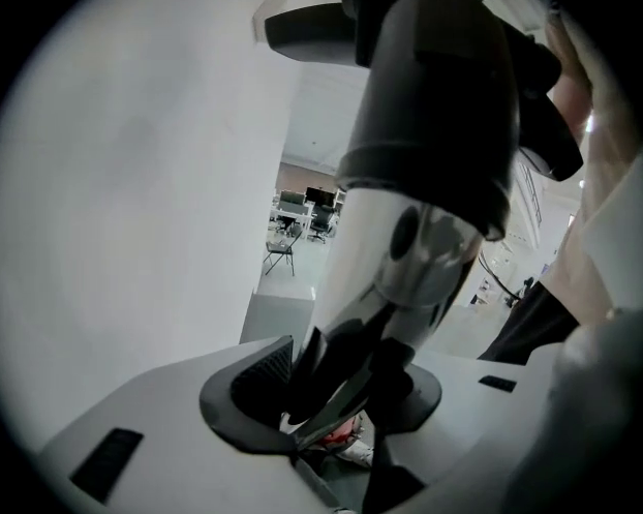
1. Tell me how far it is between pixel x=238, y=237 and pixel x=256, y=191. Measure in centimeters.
36.1 centimeters
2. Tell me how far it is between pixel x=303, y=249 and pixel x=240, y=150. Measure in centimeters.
321.4 centimeters
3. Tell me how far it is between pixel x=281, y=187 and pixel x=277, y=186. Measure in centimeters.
16.9 centimeters
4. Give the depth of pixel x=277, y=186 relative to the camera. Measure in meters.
5.484 meters
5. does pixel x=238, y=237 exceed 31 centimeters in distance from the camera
Yes
